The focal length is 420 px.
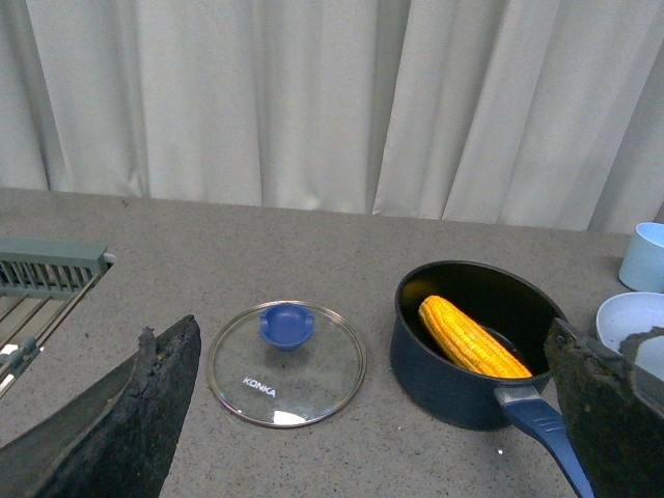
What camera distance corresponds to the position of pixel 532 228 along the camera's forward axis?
28.80 inches

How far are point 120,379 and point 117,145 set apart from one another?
2.384 ft

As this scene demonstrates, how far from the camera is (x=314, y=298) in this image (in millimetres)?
540

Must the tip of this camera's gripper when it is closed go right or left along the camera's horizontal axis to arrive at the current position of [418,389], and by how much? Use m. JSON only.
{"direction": "right", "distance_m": 0.074}

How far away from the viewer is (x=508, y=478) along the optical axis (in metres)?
0.356

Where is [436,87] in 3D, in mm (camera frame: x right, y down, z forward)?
(155, -249, 609)

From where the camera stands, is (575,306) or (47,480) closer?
(47,480)

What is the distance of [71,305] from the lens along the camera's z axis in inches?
22.08

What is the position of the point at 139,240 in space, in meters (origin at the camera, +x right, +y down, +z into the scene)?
(-0.293, -0.024, 0.630)

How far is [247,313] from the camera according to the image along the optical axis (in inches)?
19.61

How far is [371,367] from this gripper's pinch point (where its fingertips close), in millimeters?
364

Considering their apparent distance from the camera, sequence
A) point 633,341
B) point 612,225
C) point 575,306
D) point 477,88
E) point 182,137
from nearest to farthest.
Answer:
point 633,341
point 575,306
point 477,88
point 182,137
point 612,225

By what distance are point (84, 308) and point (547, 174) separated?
0.710 m

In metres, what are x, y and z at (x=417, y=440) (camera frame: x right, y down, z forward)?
(0.080, 0.170, 0.381)

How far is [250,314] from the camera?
1.634 feet

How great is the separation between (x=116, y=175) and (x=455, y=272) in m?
0.593

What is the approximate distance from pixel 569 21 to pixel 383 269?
425mm

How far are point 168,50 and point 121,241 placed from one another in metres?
0.290

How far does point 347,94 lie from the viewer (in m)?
0.620

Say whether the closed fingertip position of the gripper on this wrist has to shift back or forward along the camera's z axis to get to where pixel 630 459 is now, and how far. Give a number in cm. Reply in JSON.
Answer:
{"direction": "back", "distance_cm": 2.8}

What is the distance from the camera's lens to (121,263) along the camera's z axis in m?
0.582

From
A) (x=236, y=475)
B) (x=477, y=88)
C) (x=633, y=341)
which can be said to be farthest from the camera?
(x=477, y=88)

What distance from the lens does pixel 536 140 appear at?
2.146 feet

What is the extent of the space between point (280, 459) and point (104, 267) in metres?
0.407

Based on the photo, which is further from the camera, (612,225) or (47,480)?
(612,225)

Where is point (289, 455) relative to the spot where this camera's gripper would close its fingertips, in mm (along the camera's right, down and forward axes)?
(-46, 156, 259)

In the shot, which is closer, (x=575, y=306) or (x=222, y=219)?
(x=575, y=306)
